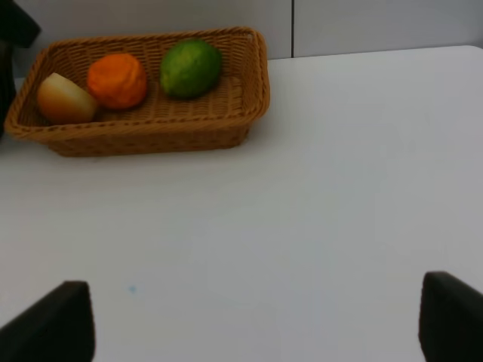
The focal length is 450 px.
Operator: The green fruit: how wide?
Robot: 7.9 centimetres
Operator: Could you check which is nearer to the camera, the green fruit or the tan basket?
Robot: The tan basket
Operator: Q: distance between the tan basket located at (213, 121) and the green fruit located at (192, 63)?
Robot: 13.0 centimetres
